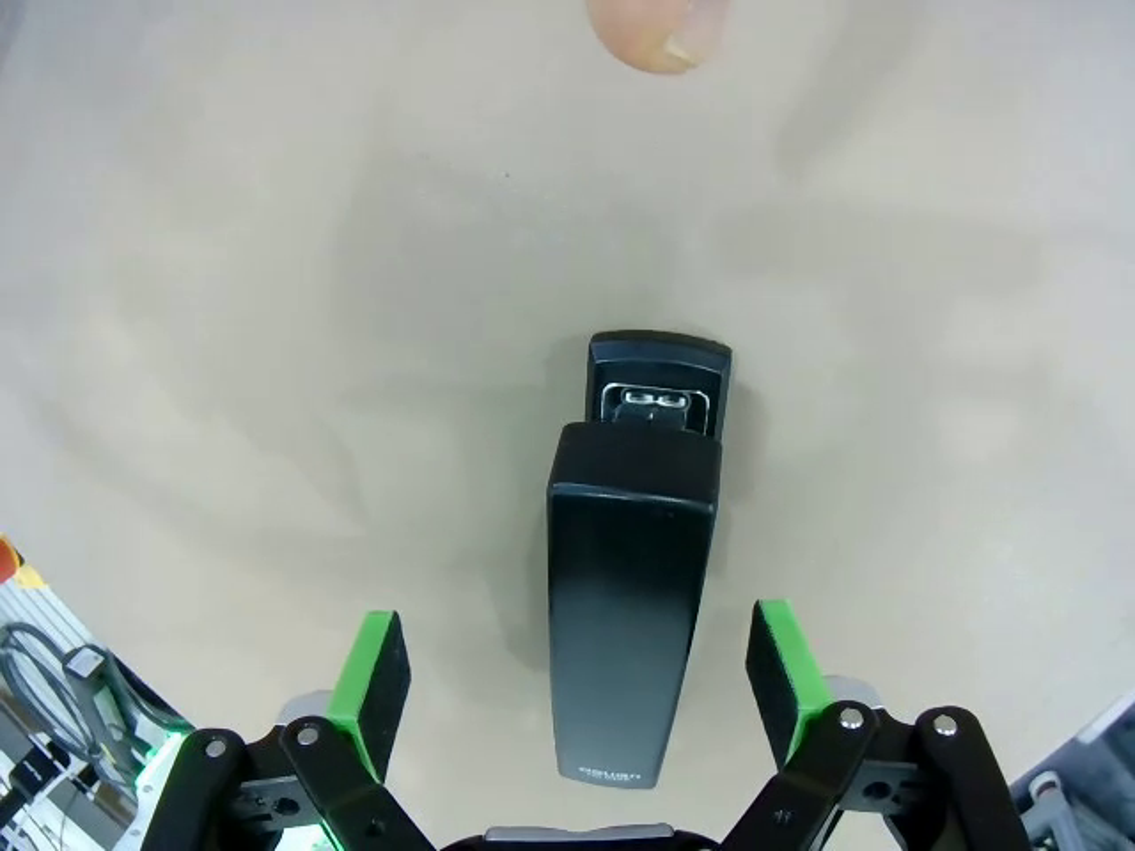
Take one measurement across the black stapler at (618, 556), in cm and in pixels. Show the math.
Physical size: about 2.6 cm
Opposite edges: (549, 546), (705, 569)
Size in the image = sqrt((705 - 549)^2 + (569 - 546)^2) = 158 px
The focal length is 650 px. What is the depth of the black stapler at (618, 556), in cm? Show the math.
Depth = focal length * physical size / size in the image = 650 * 2.6 / 158 = 10.7 cm
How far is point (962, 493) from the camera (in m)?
0.144
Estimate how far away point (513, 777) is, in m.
0.215
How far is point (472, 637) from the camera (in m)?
0.191
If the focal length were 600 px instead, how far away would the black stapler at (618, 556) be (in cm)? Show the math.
Depth = focal length * physical size / size in the image = 600 * 2.6 / 158 = 9.9 cm
